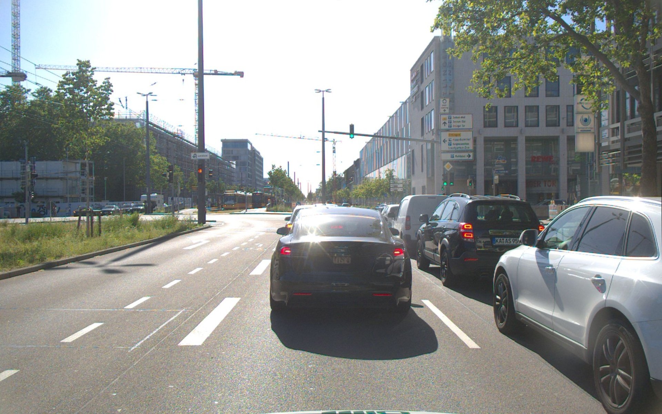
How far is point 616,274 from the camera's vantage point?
432 centimetres

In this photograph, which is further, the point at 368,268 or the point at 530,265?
the point at 368,268

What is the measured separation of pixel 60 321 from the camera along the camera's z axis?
7.16 meters

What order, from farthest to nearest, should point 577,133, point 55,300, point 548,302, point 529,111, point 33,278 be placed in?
point 529,111, point 577,133, point 33,278, point 55,300, point 548,302

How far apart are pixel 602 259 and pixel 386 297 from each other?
296cm

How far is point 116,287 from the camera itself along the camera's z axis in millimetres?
9910

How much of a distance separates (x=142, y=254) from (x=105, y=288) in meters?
6.18

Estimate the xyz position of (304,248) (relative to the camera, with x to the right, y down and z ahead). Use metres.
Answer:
(-0.41, 0.55, 7.14)

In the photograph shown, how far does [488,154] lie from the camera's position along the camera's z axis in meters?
72.6

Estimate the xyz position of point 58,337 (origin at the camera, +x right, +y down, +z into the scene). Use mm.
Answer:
(-3123, 1434, 6259)

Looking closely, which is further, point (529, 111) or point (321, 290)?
point (529, 111)

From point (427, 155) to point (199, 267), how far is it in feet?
212

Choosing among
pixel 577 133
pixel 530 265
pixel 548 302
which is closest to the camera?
pixel 548 302

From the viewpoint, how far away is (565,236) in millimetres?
5607

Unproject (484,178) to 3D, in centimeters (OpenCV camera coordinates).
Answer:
(1999, -317, 7496)

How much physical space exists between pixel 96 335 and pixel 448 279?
654cm

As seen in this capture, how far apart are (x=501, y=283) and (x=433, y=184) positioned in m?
69.2

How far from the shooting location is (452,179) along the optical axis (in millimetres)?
74970

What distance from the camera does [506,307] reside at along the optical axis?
6924 mm

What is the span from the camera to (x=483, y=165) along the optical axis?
227ft

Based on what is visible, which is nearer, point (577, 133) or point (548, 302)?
point (548, 302)

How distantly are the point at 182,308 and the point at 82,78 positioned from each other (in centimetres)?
1384

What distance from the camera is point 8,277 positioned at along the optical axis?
1060cm
